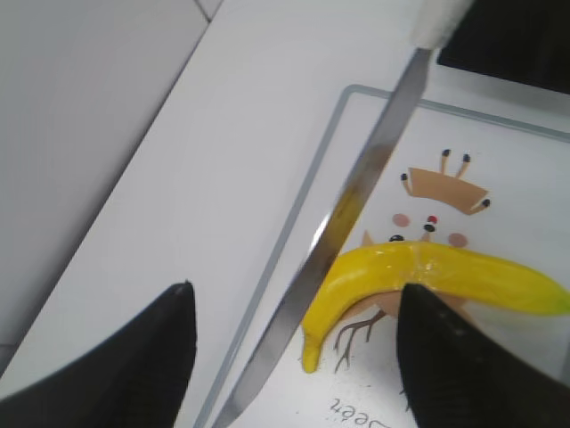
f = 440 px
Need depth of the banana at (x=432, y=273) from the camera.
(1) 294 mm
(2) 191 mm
1
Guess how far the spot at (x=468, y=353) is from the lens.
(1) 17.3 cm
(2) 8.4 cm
2
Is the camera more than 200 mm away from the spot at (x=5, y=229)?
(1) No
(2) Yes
2
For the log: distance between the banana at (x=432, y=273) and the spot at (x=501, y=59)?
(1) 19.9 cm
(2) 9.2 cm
1
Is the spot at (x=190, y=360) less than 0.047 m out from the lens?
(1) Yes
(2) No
2
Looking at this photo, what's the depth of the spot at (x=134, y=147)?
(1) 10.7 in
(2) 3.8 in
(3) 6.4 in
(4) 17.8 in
4
